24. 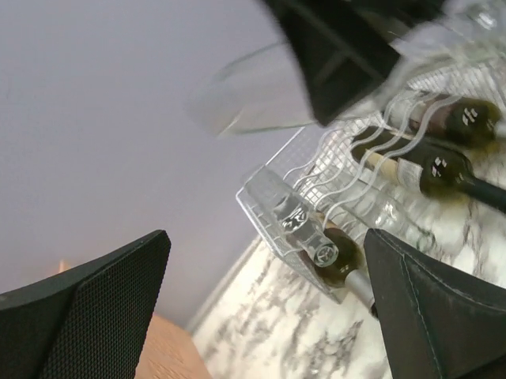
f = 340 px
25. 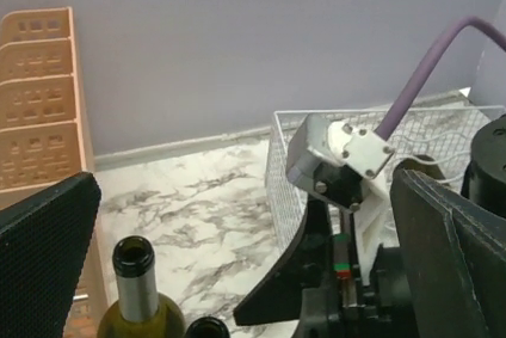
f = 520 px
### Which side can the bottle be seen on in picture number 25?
left

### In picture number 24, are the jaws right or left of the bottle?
left

